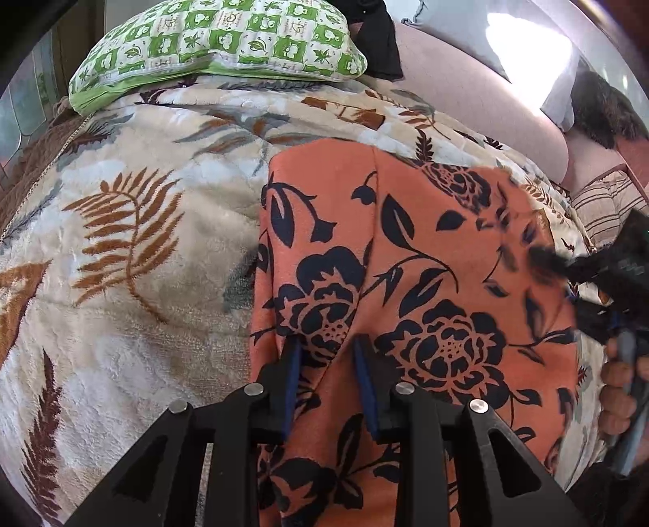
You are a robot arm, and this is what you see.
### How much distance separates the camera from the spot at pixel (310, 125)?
0.261 m

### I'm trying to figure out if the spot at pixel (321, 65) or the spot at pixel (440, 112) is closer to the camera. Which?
the spot at pixel (321, 65)

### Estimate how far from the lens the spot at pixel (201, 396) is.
0.111 m

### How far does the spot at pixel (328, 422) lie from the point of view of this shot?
0.094 m

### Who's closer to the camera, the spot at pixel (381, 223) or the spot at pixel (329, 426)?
the spot at pixel (329, 426)

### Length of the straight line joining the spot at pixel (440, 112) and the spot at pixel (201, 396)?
0.597 m

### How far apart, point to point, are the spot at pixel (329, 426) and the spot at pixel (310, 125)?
0.300 m

